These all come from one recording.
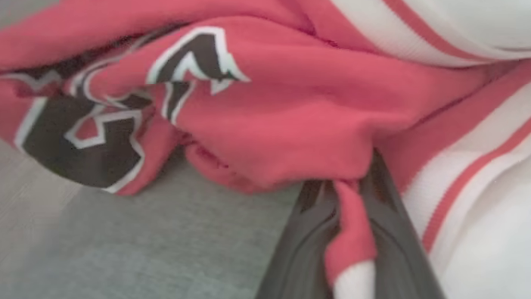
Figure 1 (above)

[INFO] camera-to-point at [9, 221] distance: 65 cm
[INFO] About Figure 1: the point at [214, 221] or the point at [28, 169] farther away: the point at [28, 169]
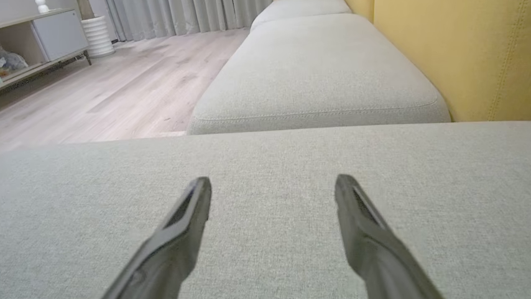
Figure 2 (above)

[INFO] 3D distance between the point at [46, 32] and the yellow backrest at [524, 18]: 298 cm
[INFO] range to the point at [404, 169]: 34 cm
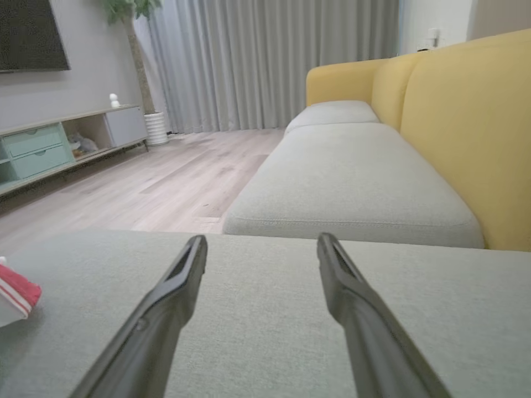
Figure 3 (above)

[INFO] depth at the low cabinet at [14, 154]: 176 cm
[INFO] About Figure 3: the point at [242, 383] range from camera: 22 cm
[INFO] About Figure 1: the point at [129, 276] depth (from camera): 13 cm
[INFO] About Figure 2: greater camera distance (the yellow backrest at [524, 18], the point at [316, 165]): the yellow backrest at [524, 18]
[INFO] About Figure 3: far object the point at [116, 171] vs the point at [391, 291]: the point at [116, 171]
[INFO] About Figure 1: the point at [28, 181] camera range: 69 cm
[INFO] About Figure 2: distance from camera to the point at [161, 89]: 200 cm
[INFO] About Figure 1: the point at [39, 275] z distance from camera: 15 cm
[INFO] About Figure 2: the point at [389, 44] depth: 93 cm
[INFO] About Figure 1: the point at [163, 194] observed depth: 14 cm
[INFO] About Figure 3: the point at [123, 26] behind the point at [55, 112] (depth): 78 cm
